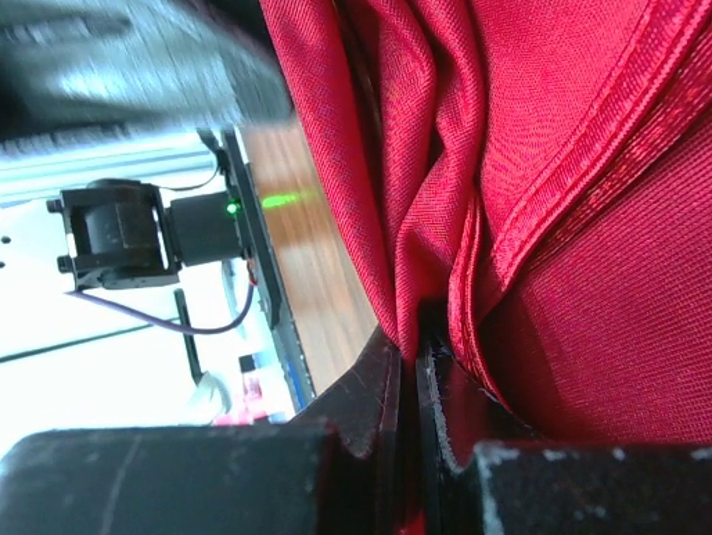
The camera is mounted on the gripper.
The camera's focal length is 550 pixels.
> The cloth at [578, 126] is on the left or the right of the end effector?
Right, I think.
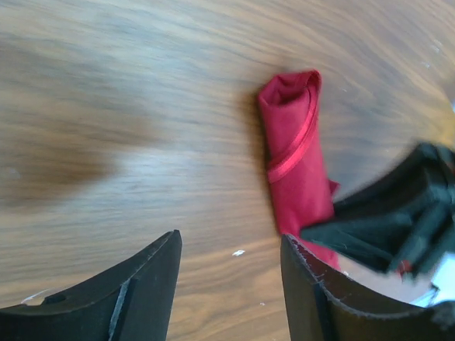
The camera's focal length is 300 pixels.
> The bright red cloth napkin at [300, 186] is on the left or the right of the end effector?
Right, I think.
